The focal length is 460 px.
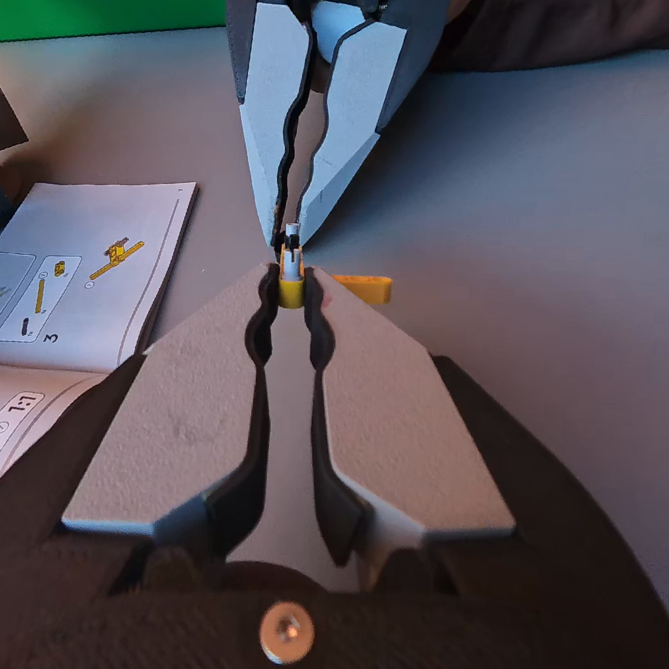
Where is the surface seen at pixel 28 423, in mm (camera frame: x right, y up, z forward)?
(-100, -29, 141)

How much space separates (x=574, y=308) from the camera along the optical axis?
8.10 inches

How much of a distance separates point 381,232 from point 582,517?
7.03 inches

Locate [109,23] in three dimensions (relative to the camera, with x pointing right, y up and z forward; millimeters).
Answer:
(-182, 250, 339)

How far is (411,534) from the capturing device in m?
0.067

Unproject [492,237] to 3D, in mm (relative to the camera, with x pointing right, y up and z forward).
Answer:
(74, 48, 228)

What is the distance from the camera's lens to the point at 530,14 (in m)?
0.272

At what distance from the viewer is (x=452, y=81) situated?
0.970 feet

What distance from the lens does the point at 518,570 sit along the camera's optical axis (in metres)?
0.063

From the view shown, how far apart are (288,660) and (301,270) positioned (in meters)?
0.102

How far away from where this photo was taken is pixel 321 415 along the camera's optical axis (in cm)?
8.3

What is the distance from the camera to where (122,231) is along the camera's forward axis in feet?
0.764

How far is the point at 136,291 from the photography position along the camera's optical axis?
210 mm

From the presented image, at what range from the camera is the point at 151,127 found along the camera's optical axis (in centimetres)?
28.3

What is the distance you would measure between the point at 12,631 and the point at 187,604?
0.021 m
